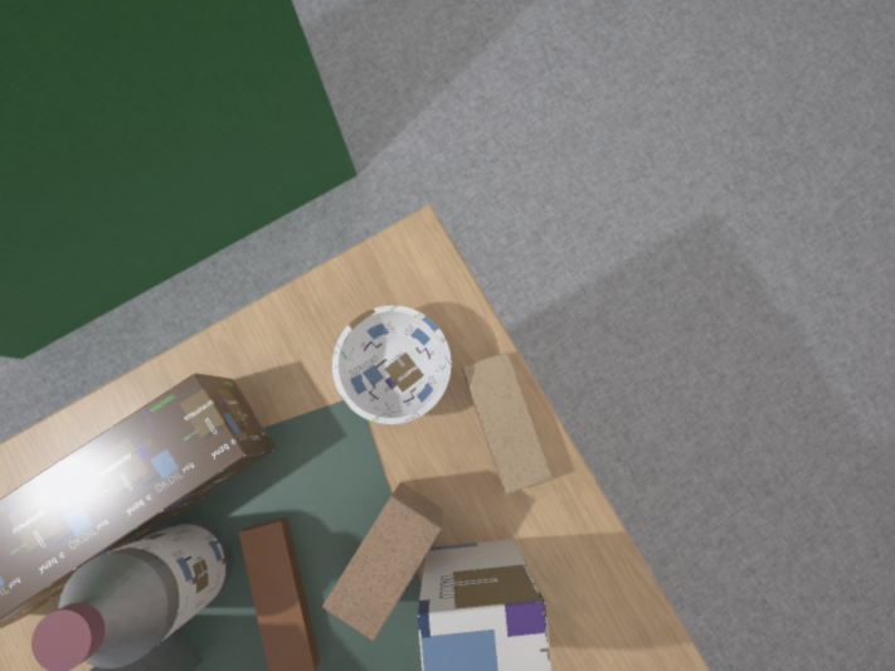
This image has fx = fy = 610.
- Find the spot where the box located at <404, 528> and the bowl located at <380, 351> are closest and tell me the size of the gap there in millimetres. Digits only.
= 45
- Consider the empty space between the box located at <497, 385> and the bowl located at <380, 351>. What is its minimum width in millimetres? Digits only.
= 12
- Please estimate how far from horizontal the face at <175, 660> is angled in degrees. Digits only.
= 90
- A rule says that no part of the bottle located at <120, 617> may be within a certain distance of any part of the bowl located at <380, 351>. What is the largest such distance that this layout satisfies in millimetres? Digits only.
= 140
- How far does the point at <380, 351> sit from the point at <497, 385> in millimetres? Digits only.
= 97
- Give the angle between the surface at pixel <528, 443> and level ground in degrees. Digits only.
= 0
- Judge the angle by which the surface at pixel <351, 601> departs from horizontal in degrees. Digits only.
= 0
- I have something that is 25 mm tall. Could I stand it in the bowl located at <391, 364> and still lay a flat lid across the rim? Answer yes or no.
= Yes.
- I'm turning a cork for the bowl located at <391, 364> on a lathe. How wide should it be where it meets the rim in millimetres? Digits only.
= 78
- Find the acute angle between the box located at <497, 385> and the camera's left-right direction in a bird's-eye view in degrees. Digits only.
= 71
